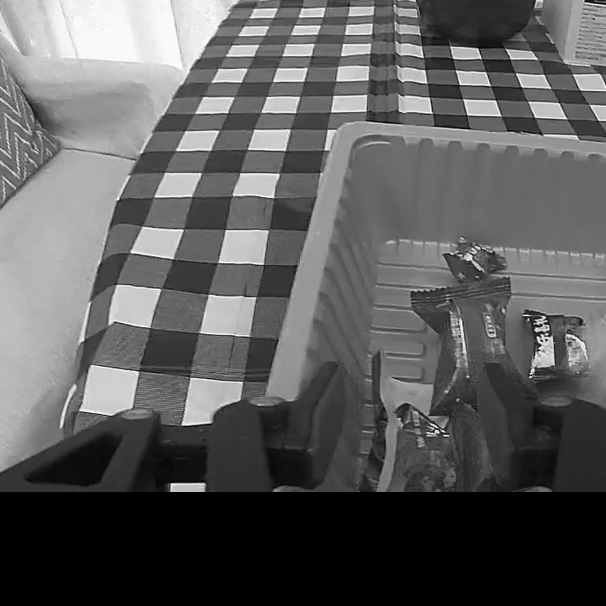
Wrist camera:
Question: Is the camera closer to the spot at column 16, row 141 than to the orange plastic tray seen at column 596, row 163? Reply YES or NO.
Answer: NO.

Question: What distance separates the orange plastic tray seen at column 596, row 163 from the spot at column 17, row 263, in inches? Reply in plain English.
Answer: The distance from the orange plastic tray seen at column 596, row 163 to the spot at column 17, row 263 is 32.9 in.

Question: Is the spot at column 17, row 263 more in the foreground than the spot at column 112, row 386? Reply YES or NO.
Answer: NO.

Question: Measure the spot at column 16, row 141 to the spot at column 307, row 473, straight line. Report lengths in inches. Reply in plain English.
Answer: distance from the spot at column 16, row 141 to the spot at column 307, row 473 is roughly 41.5 in

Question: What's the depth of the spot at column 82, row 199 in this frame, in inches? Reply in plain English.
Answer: From the lens, the spot at column 82, row 199 is about 37.6 in away.

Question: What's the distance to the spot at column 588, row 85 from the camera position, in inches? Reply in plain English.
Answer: Judging by eye, the spot at column 588, row 85 is 18.6 in from the camera.

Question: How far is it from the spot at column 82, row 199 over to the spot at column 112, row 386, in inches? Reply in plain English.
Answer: distance from the spot at column 82, row 199 to the spot at column 112, row 386 is roughly 29.1 in

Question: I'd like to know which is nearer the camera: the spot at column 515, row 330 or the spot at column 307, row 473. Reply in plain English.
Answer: Checking the spot at column 515, row 330 against the spot at column 307, row 473, the one with less depth is the spot at column 307, row 473.

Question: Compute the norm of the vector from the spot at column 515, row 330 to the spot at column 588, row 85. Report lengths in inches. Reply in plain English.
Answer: The distance separating the spot at column 515, row 330 and the spot at column 588, row 85 is roughly 11.8 in.

